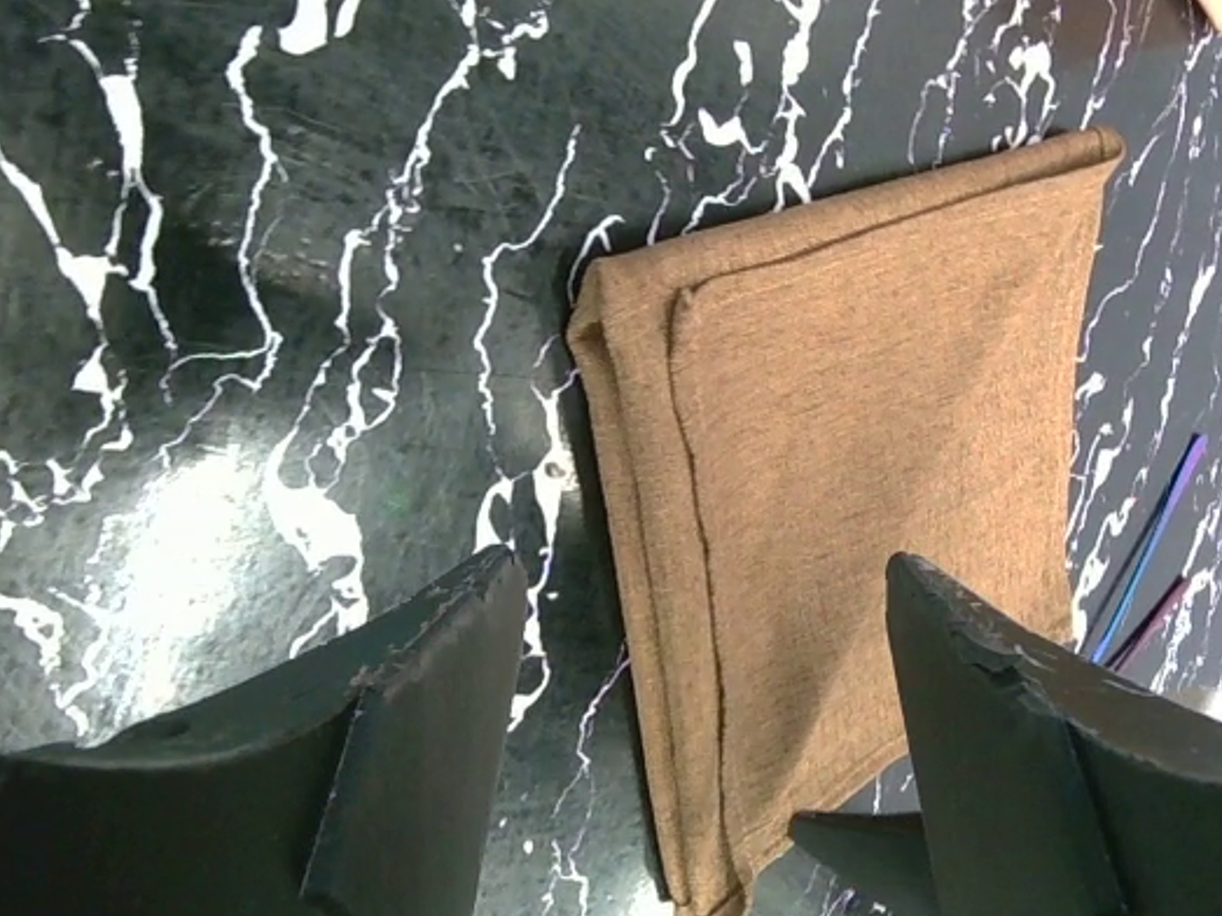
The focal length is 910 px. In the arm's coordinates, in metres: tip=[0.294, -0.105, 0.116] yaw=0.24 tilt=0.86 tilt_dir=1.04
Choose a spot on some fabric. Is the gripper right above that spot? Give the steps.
Fabric: at (830, 384)
Where the gripper would land: (445, 431)
Error right in the picture ≈ 0.126 m
Error up in the picture ≈ -0.002 m
Picture right, in the arm's axes = (cos(yaw), sin(yaw)) = (cos(0.24), sin(0.24)) = (0.971, 0.238)
Picture up, in the arm's axes = (-sin(yaw), cos(yaw)) = (-0.238, 0.971)
Move = error right × picture right + error up × picture up = 0.126 × (0.971, 0.238) + (-0.002) × (-0.238, 0.971) = (0.123, 0.028) m
New position = tip + move = (0.294, -0.105) + (0.123, 0.028) = (0.417, -0.077) m
Length of the move = √(0.123² + 0.028²) = 0.126 m
Lined up (within 0.02 m)? 0.126 ≥ 0.02, so no
